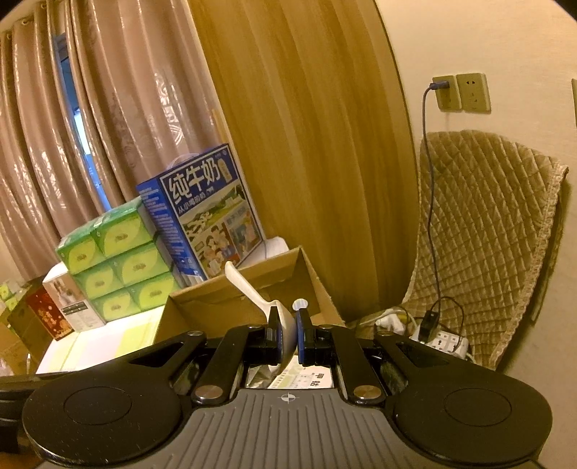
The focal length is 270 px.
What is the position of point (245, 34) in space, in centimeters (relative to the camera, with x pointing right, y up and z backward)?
(-9.9, 51.3, -49.3)

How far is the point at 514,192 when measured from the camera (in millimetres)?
363

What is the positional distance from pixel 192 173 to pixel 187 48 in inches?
45.88

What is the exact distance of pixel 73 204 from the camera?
4.084ft

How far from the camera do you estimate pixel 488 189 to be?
43.0 cm

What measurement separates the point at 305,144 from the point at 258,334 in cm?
62.4

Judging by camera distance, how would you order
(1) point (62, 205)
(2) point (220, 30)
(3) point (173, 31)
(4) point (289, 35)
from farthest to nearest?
(1) point (62, 205), (3) point (173, 31), (4) point (289, 35), (2) point (220, 30)

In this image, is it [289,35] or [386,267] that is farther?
[386,267]

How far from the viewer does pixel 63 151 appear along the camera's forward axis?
3.575 ft

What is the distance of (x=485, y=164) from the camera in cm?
41.9

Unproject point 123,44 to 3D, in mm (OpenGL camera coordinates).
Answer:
(-905, 1138, -969)

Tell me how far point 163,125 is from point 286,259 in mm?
1263

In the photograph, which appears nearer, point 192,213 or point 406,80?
point 192,213

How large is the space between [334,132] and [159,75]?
109.4cm

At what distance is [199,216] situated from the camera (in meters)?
0.545

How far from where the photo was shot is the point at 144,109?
3.841 feet

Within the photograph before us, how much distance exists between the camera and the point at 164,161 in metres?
1.314

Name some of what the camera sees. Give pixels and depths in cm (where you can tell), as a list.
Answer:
- white plastic spoon (249,289)
- power strip (444,341): 54.9 cm
- quilted cushion (483,235): 47.3 cm
- wooden panel (307,144): 64.4 cm
